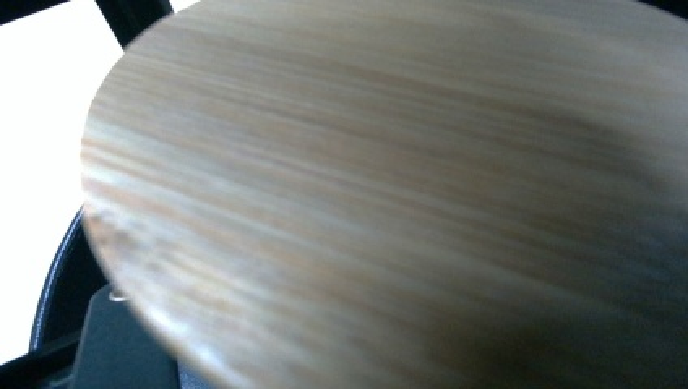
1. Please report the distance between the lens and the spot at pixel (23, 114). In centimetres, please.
The depth is 23 cm.
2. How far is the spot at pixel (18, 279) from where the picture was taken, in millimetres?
Somewhere near 160 mm.
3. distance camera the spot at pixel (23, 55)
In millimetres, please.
Somewhere near 278 mm.
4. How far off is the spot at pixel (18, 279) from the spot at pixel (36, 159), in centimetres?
About 8 cm, straight-line.
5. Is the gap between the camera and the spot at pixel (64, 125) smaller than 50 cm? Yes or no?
Yes.
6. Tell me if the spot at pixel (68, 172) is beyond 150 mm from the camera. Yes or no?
Yes.
